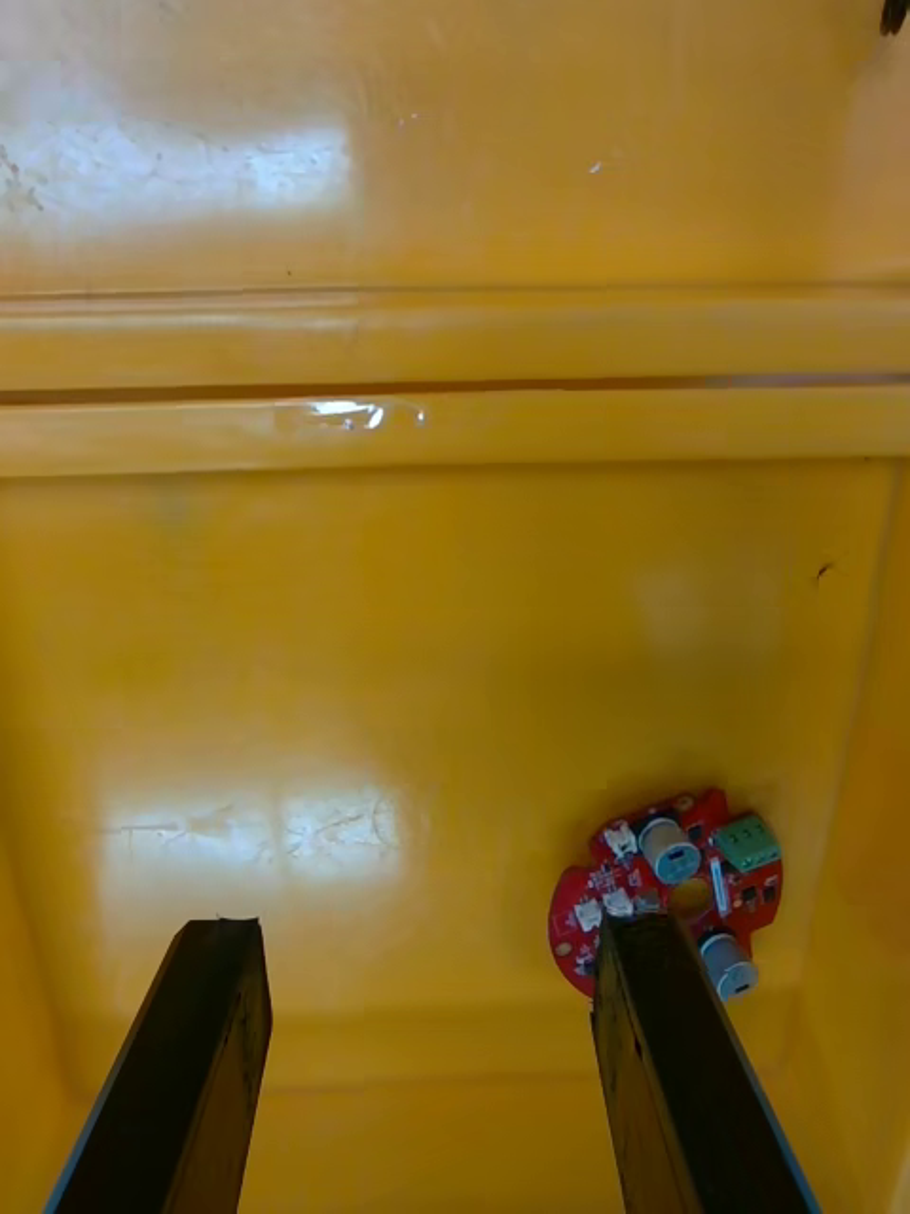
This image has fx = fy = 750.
**Mirror this picture across its horizontal midline: is the green terminal block at column 747, row 845 now left or right of centre?**
Right

**Imagine arms parked at each side of the frame. Which arm, left or right, would need to stretch more to reach the green terminal block at column 747, row 845?**
Left

